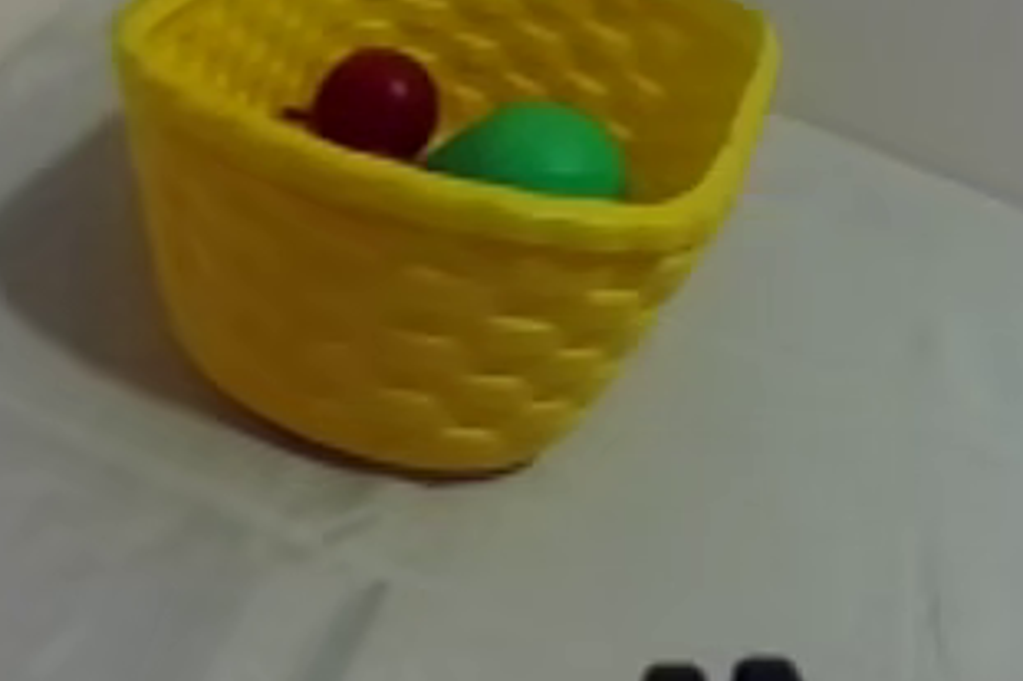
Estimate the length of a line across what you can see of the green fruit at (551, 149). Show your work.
Real size: about 6.2 cm
Edges: (447, 139), (624, 156)
Size in the image = sqrt((624 - 447)^2 + (156 - 139)^2) = 178 px
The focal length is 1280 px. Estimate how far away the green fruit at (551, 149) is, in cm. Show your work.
Distance = focal length * real size / size in the image = 1280 * 6.2 / 178 = 44.6 cm
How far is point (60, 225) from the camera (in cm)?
42.5
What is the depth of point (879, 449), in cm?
45.2
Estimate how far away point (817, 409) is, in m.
0.461
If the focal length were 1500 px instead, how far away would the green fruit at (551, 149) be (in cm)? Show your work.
Distance = focal length * real size / size in the image = 1500 * 6.2 / 178 = 52.2 cm
